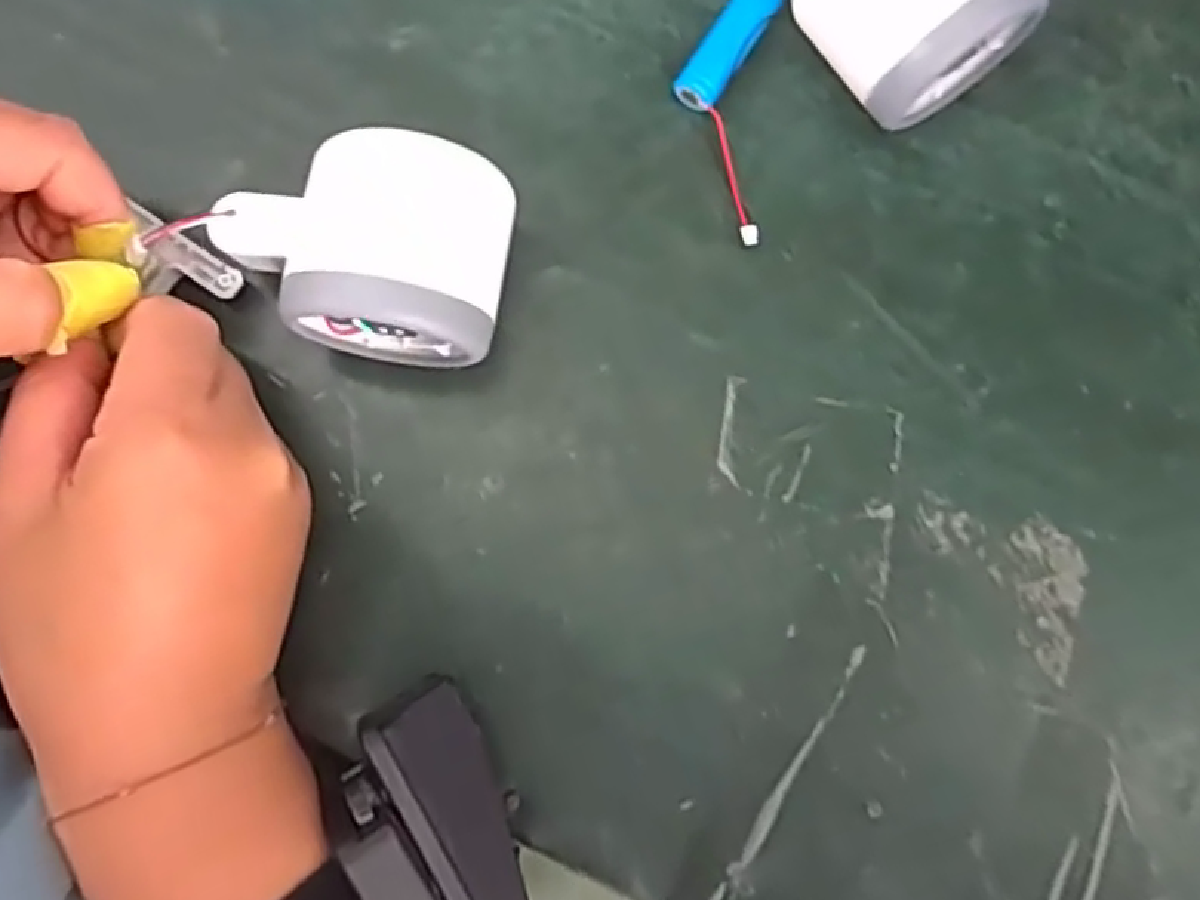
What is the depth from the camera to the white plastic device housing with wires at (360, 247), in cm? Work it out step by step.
Opposite edges: (205, 227), (514, 227)
Physical span across the view ≈ 8.8 cm
Span in the image = 514 - 205 = 309 px
Focal length ≈ 960 px
Depth = focal length · physical span / span in the image = 960 · 8.8 / 309 = 27.3 cm
